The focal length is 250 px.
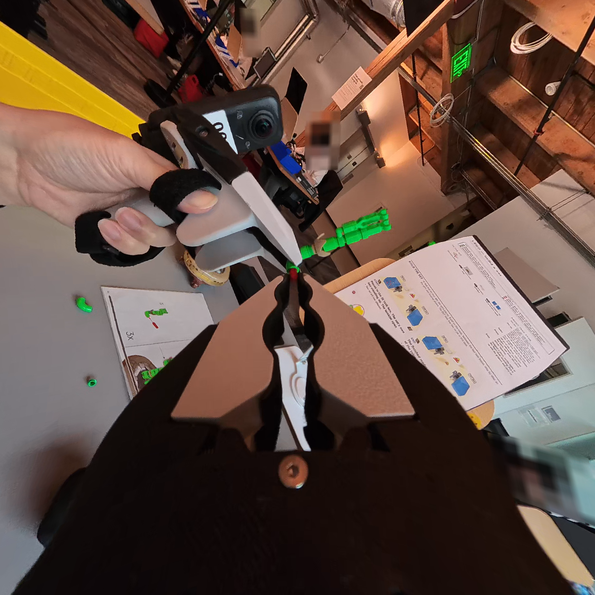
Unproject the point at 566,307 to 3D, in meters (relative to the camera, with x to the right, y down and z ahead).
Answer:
(3.607, 0.139, 3.353)

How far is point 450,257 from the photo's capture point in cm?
50.3

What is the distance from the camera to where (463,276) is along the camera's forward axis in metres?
0.49

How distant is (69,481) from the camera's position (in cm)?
21.3

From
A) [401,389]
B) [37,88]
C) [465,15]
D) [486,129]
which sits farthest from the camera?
[486,129]

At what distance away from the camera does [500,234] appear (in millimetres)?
3782

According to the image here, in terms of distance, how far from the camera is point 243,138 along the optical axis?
0.23 metres

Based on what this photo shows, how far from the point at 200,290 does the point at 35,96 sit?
0.39m

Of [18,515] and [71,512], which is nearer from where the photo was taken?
[71,512]

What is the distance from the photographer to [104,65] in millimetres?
2127

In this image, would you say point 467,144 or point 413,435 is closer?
point 413,435

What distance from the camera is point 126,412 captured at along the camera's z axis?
66 millimetres

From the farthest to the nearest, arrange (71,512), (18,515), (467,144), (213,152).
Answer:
(467,144), (18,515), (213,152), (71,512)

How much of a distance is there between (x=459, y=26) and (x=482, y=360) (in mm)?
4230

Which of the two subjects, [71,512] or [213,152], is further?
[213,152]

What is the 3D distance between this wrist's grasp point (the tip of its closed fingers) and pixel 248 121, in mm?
160

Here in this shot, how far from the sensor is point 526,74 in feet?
10.12

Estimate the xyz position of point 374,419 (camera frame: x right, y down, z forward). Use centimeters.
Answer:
(2.0, 3.1, 6.4)

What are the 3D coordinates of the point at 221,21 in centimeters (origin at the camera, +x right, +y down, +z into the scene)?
(-105.4, -380.8, 344.5)

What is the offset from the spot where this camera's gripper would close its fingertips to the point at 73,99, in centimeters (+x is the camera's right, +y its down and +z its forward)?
(-37.7, -32.1, 27.0)

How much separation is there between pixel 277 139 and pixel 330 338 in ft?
0.74

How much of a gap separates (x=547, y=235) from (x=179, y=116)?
490.6 centimetres

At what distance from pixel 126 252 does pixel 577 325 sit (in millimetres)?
4613

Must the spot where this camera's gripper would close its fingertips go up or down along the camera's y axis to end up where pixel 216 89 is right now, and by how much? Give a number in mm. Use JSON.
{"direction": "up", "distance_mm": 2639}

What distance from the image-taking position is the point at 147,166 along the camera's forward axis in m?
0.15

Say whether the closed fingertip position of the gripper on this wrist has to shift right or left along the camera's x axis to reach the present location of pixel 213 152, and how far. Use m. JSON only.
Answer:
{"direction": "left", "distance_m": 0.049}

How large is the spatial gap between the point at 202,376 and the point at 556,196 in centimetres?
523.0
